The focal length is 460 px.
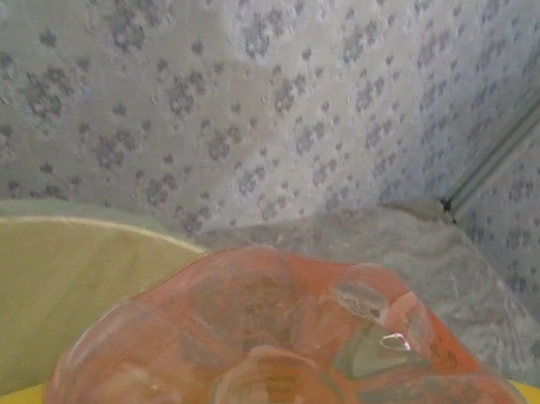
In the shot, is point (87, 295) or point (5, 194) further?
point (5, 194)

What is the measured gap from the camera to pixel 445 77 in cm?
59.1

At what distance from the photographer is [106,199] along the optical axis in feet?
1.593

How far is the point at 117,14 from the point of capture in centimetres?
34.2

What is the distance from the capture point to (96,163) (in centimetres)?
44.1

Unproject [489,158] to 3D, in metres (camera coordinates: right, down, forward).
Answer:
(0.392, -0.078, 0.819)

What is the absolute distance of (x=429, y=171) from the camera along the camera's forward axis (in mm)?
787

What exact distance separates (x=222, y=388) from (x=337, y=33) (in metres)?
0.441

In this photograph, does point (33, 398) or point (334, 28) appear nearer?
point (33, 398)

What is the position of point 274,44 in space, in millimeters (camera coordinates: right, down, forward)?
(4, -145, 429)

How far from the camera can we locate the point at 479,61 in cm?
60.1

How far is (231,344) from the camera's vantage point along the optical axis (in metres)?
0.066

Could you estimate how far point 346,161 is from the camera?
25.22 inches

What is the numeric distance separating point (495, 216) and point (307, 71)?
55.4 centimetres

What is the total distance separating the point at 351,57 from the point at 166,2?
0.697 feet

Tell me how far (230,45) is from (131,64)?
87mm

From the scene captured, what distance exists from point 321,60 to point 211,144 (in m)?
0.142

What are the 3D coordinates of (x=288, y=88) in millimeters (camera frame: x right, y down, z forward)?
(19, -116, 480)

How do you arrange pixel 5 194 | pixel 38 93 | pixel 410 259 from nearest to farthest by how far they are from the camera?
1. pixel 38 93
2. pixel 5 194
3. pixel 410 259

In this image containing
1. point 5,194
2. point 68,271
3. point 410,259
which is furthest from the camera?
point 410,259

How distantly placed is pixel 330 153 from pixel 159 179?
22.9 centimetres

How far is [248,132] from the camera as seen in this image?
19.86 inches
